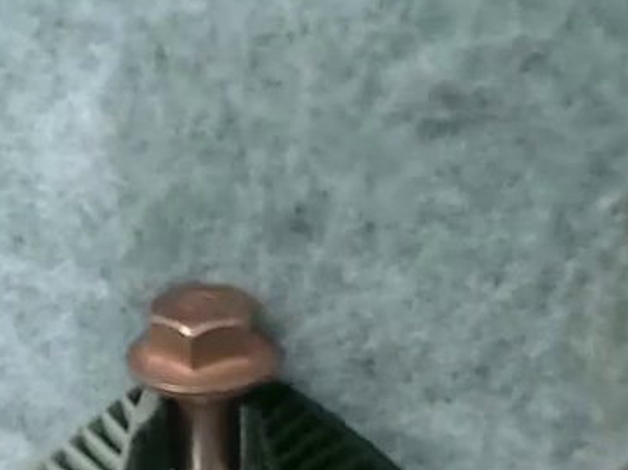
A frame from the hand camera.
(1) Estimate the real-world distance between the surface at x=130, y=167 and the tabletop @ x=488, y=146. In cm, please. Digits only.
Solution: 4.8
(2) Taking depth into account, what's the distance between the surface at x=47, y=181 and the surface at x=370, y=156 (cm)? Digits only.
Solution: 4.3
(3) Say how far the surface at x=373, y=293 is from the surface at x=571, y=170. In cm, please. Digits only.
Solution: 3.2
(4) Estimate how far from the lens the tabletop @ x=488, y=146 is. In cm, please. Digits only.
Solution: 10.9
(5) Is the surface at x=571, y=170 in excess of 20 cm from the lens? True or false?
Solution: False.
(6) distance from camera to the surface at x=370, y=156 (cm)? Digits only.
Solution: 10.6
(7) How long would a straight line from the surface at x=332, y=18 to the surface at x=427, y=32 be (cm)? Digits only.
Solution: 1.2
